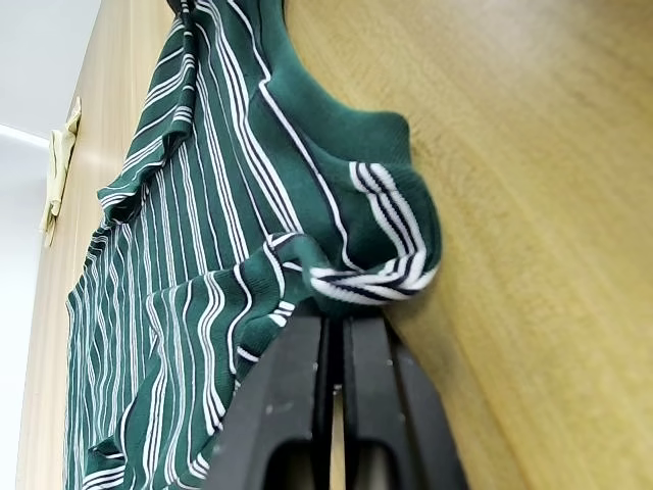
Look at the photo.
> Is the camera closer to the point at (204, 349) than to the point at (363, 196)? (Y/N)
N
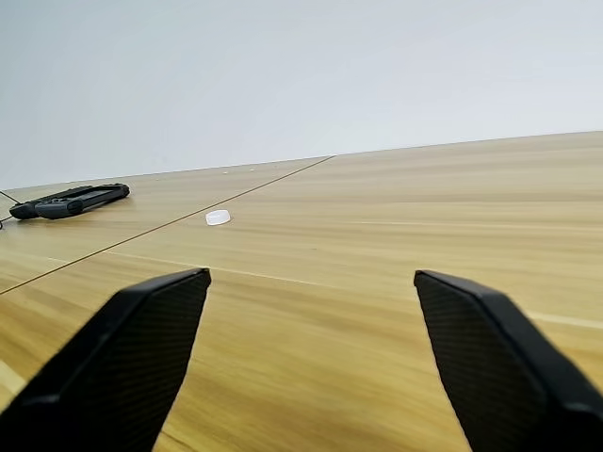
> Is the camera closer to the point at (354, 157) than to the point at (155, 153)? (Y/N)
Y
